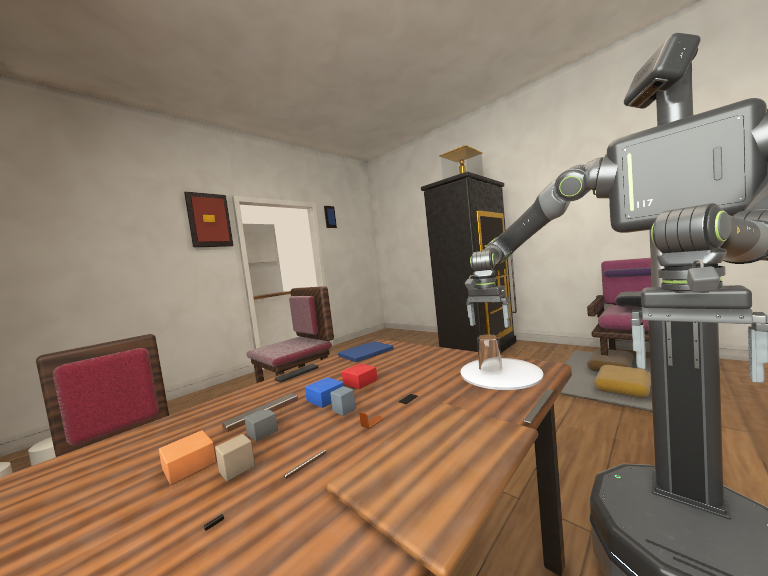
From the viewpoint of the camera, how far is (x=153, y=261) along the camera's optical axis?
305.8cm

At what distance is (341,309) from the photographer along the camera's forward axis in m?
4.800

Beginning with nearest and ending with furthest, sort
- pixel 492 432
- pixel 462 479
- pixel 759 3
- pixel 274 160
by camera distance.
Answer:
pixel 462 479 < pixel 492 432 < pixel 759 3 < pixel 274 160

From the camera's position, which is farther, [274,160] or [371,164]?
[371,164]

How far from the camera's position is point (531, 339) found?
370.6 cm

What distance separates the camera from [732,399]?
1973 mm

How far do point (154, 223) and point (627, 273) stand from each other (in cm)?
481.8

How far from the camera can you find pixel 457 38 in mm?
2554

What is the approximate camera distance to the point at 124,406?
141.3 centimetres

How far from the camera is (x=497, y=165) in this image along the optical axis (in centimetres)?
373.0

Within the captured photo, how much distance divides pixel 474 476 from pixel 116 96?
416.2 cm

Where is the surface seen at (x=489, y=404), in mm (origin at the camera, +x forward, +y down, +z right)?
(797, 317, 287)

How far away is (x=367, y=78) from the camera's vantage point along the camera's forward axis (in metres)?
2.956

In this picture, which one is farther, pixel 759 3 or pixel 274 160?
pixel 274 160

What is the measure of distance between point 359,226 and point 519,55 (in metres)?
3.109

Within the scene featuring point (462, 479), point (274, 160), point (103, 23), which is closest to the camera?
point (462, 479)

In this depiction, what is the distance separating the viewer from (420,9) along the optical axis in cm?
221.8

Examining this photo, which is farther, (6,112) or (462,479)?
(6,112)

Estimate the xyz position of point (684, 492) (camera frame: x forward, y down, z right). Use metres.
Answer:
(0.975, 0.681, 1.001)

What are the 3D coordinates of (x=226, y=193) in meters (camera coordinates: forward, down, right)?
(3.588, -1.159, -1.931)

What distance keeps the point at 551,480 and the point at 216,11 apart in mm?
3297

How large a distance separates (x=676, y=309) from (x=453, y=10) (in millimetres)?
2838

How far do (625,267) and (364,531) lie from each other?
347.3cm
